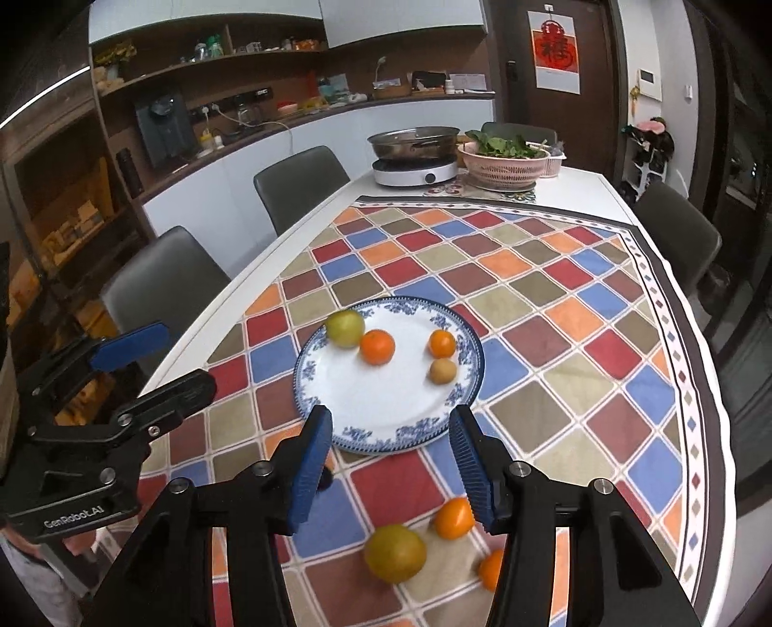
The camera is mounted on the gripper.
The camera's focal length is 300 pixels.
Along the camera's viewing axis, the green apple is 13.4 in out.
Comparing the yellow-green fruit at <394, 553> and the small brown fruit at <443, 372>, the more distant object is the small brown fruit.
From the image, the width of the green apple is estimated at 1.9 in.
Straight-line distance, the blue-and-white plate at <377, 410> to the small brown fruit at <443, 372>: 3.1 in.
